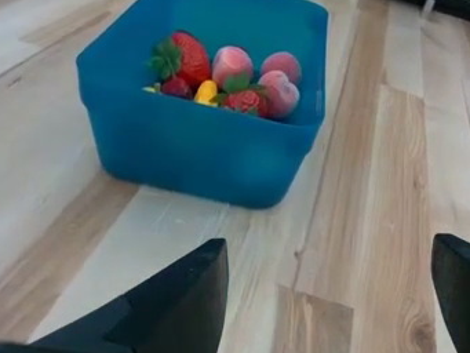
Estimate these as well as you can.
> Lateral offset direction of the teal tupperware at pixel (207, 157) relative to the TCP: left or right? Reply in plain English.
I'd say left.
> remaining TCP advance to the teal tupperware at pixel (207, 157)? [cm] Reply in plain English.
Close to 12.7 centimeters.
